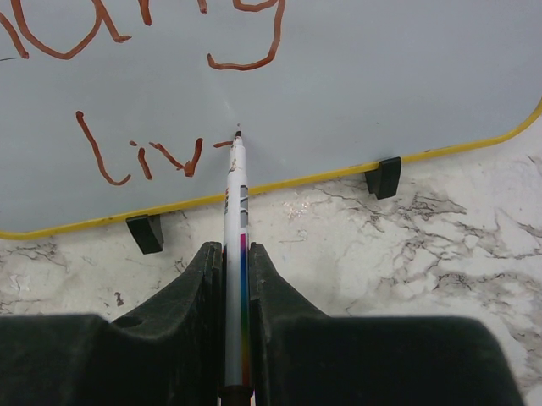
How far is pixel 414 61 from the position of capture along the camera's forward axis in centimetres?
18.8

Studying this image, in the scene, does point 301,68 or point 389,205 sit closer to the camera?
point 301,68

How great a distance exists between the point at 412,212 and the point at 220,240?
0.14 metres

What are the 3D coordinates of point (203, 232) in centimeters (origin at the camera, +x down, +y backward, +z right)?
(2.0, -24.9, -4.7)

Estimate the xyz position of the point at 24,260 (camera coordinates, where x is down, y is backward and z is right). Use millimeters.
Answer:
(39, -236, -167)

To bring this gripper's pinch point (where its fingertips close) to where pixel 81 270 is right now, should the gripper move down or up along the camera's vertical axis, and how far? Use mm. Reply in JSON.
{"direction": "down", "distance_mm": 25}

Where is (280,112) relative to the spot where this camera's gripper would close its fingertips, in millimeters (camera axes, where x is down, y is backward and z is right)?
(-68, -43, 18)

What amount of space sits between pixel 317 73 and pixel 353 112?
0.112 feet

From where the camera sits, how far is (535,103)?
0.23 m

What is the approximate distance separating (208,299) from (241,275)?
0.109ft

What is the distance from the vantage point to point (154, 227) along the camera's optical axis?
8.77 inches

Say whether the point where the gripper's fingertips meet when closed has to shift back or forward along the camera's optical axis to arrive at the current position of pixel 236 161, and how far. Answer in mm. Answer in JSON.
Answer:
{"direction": "forward", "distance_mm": 25}

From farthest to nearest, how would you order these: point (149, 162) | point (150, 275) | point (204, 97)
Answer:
1. point (150, 275)
2. point (149, 162)
3. point (204, 97)

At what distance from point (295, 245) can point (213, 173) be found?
0.08m

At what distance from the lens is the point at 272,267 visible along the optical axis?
11.4cm

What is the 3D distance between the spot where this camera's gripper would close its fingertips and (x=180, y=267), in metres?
0.11

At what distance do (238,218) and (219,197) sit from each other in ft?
0.26

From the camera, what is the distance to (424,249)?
263 mm

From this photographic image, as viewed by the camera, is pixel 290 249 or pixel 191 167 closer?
pixel 191 167

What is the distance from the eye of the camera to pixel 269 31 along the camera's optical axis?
16.1 cm

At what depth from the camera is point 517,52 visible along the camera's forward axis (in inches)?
7.82

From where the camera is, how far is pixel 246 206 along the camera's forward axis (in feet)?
0.51

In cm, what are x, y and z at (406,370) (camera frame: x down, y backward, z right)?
(1.4, -3.1, 1.1)

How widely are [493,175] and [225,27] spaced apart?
8.75 inches

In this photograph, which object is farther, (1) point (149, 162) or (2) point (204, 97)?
(1) point (149, 162)

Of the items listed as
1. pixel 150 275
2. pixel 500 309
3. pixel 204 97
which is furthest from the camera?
pixel 500 309

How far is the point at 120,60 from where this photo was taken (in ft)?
0.51
